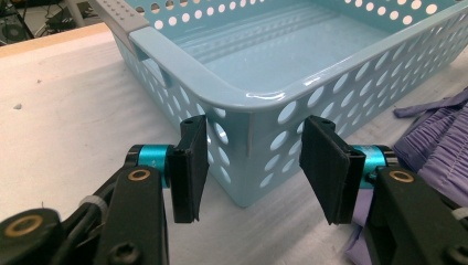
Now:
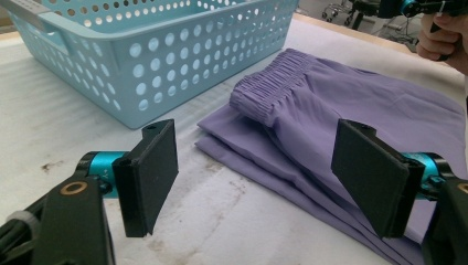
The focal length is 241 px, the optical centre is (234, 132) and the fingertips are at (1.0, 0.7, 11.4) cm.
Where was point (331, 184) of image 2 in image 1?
out of view
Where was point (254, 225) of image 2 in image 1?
out of view
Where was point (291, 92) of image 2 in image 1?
out of view
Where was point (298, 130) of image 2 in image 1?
out of view
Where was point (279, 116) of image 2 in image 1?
out of view
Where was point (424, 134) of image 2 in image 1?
out of view
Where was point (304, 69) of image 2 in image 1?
out of view
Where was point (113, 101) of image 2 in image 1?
[220, 166]
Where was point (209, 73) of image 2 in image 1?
[359, 117]
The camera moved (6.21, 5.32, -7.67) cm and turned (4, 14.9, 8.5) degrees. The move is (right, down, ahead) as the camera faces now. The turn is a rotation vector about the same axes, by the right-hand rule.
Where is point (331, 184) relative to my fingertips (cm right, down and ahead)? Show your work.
Match in image 1: out of view, so can't triangulate
Depth by eye: about 15.7 cm
Right of the camera = (x - centre x) * depth / focal length = (331 - 234) * 15.7 / 241 = 6.3 cm
Down from the camera = (y - centre y) * depth / focal length = (184 - 132) * 15.7 / 241 = 3.4 cm
From the fingertips = (right, down, depth) - fingertips = (6.3, 3.4, 15.7) - (1.0, 0.7, 11.4) = (5.3, 2.7, 4.3) cm
If I closed now, would that point be between the fingertips? no
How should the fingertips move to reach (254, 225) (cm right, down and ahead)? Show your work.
Match in image 1: out of view, so can't triangulate
Depth by eye: about 15.1 cm
Right of the camera = (x - centre x) * depth / focal length = (254 - 234) * 15.1 / 241 = 1.3 cm
Down from the camera = (y - centre y) * depth / focal length = (225 - 132) * 15.1 / 241 = 5.8 cm
From the fingertips = (right, down, depth) - fingertips = (1.3, 5.8, 15.1) - (1.0, 0.7, 11.4) = (0.3, 5.1, 3.7) cm
If I closed now, would that point be between the fingertips? no
